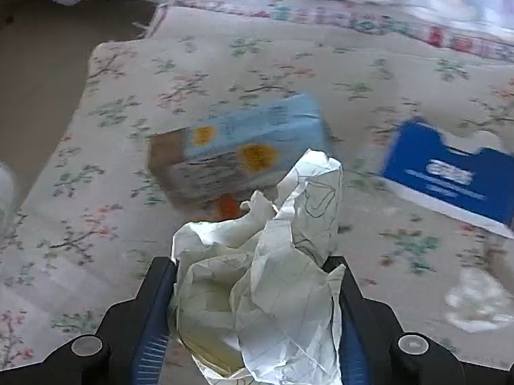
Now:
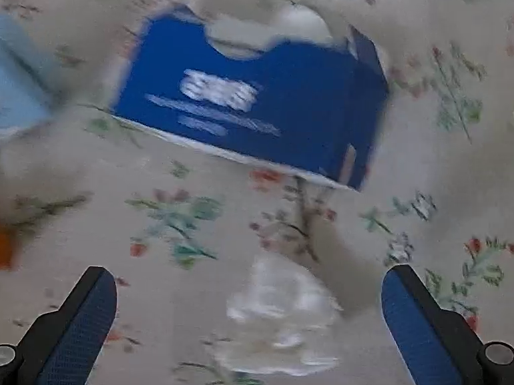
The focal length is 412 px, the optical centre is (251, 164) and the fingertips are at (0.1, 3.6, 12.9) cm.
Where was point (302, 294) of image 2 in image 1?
[492, 288]
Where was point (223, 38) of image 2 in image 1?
[447, 143]
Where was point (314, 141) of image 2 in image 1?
[502, 206]
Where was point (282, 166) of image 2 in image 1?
[485, 218]
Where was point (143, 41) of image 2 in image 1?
[397, 136]
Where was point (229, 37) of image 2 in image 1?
[450, 143]
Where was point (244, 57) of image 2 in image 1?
[462, 155]
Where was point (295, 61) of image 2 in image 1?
[492, 162]
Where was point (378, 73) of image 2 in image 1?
out of view
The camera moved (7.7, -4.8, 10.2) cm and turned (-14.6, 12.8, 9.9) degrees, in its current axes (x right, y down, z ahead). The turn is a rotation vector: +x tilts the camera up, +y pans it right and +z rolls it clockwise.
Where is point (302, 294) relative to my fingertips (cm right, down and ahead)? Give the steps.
Same point in image 1: (492, 288)
Lens distortion: too large to triangulate
Depth: about 13.2 cm
Right of the camera: about 1.7 cm
Down from the camera: about 4.3 cm
From the fingertips = (right, down, depth) - fingertips = (1.7, 4.3, 13.2) - (0.1, 3.6, 12.9) = (1.6, 0.7, 0.3) cm
If I closed now, would that point be between the fingertips? yes
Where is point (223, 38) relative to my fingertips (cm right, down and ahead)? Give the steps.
Same point in image 1: (447, 143)
Lens distortion: too large to triangulate
Depth: about 15.7 cm
Right of the camera: about -1.1 cm
Down from the camera: about -5.0 cm
From the fingertips = (right, down, depth) - fingertips = (-1.1, -5.0, 15.7) - (0.1, 3.6, 12.9) = (-1.2, -8.6, 2.8) cm
If I closed now, would that point be between the fingertips? no
